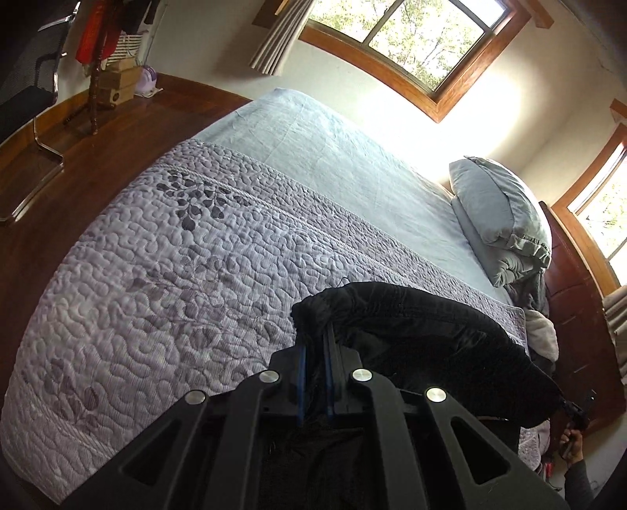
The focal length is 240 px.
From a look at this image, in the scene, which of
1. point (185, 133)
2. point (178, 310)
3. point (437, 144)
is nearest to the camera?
point (178, 310)

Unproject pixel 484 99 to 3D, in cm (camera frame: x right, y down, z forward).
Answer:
(141.3, -136.7, 123.4)

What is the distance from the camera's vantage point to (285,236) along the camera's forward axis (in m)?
0.432

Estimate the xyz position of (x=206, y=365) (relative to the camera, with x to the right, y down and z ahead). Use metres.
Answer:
(-0.119, 0.111, 0.231)

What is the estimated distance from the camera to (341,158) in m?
0.836

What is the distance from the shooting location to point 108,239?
0.806ft

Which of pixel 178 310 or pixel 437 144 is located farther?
pixel 437 144

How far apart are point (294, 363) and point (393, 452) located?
0.053 m

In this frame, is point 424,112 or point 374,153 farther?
point 424,112

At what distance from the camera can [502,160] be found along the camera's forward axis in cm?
156.7

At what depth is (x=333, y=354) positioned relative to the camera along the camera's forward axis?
0.091m

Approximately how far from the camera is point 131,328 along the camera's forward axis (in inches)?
8.38

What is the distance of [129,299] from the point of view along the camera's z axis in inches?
8.81

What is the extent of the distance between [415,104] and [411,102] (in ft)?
0.122

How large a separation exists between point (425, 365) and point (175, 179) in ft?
1.554

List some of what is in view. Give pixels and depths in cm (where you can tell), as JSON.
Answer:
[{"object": "pillow", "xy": [502, 212], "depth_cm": 92.0}, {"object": "grey quilted bedspread", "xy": [176, 275], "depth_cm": 27.9}, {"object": "chair", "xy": [28, 79]}]

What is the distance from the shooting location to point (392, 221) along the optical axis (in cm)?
74.8

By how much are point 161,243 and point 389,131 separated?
6.115 feet
